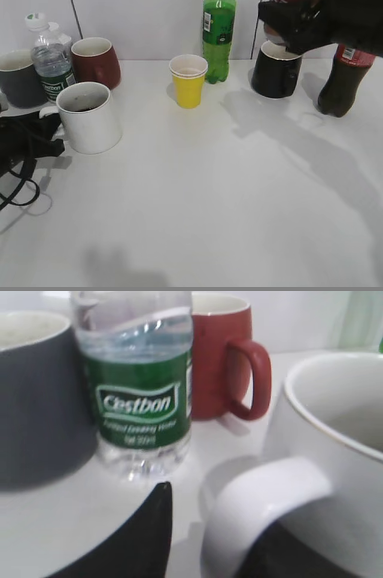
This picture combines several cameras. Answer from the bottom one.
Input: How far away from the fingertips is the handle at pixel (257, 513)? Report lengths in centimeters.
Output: 4.4
